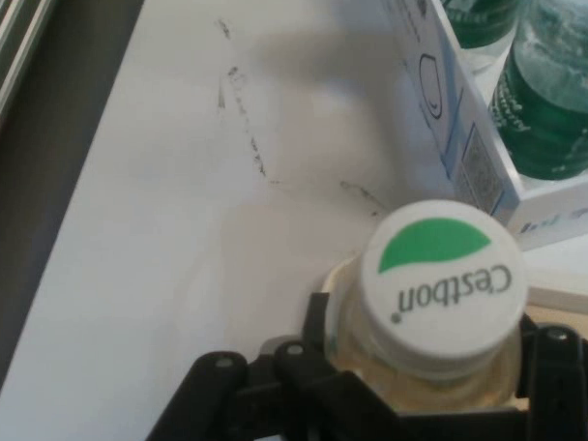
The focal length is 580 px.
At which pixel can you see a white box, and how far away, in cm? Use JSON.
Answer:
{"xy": [455, 114], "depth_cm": 29.5}

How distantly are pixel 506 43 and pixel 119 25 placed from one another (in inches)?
10.48

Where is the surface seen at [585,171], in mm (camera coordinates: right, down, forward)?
(144, -24, 291)

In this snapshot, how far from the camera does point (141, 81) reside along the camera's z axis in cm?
38.7

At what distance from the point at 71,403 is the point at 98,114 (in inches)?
7.57

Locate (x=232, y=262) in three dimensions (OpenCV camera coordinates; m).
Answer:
(-0.035, 0.024, 0.331)

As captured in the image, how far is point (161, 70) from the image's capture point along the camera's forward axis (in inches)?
15.30

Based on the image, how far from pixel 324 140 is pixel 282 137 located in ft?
0.084

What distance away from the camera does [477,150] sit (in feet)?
0.907

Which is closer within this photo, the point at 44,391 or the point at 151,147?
the point at 44,391

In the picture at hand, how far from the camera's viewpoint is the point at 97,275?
0.336m

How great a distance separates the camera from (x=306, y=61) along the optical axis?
14.94 inches

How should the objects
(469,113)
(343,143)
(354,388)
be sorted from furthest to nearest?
(343,143)
(469,113)
(354,388)

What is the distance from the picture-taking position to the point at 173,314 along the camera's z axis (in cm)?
32.3

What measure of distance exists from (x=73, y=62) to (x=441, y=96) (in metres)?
0.274

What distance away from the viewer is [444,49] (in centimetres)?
28.6

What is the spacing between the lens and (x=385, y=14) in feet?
1.268

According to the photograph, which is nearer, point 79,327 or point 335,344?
point 335,344
